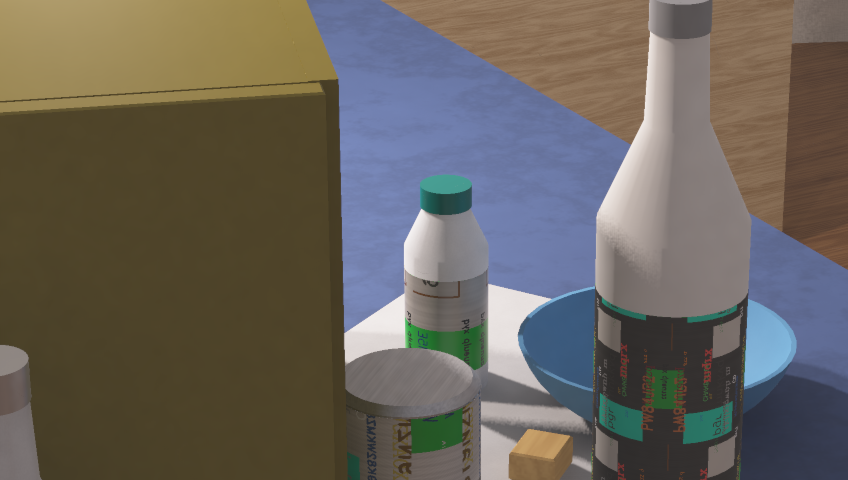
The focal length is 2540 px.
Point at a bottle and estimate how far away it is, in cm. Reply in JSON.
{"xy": [447, 275], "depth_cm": 145.1}
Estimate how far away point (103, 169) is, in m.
1.06
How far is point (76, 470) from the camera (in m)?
1.11
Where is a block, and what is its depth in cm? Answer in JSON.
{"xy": [540, 456], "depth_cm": 137.7}
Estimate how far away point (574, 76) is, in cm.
336.9
